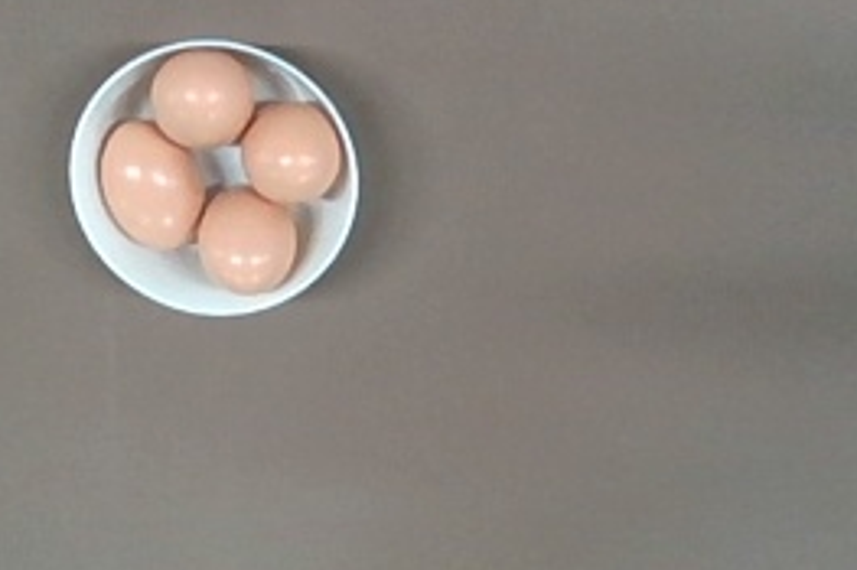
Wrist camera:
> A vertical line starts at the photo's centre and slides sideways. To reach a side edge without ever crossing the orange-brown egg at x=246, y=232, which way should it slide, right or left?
Right
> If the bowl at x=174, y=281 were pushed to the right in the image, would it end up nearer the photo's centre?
Yes
